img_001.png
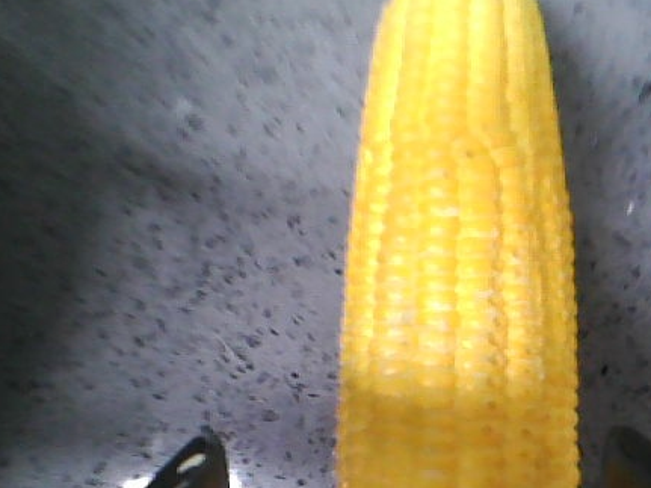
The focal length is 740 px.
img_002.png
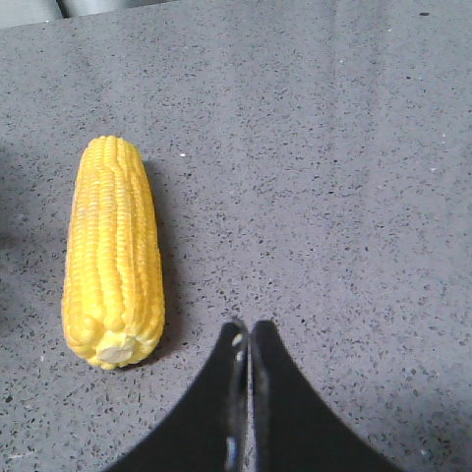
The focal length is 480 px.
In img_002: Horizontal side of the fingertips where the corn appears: left
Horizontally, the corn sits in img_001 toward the right.
